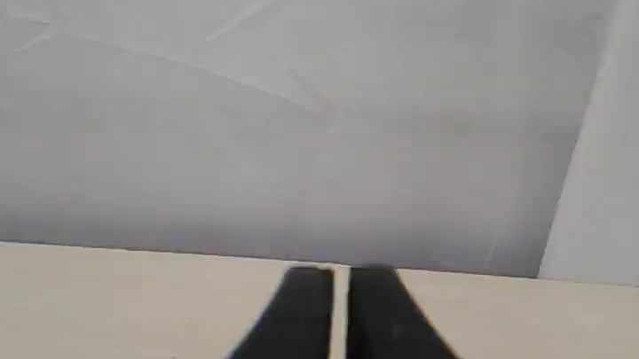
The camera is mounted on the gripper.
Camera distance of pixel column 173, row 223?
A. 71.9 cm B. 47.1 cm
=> A. 71.9 cm
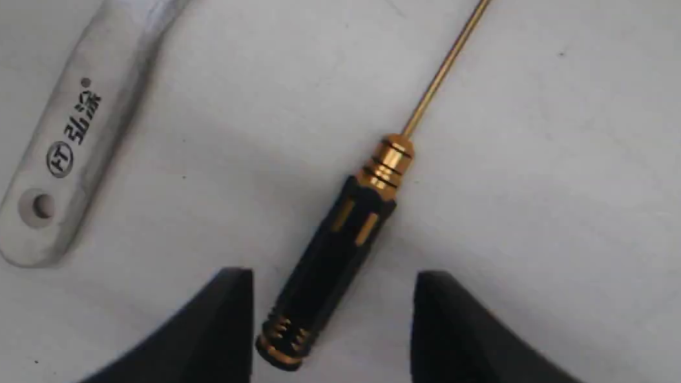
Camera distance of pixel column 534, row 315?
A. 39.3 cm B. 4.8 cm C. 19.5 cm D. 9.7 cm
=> C. 19.5 cm
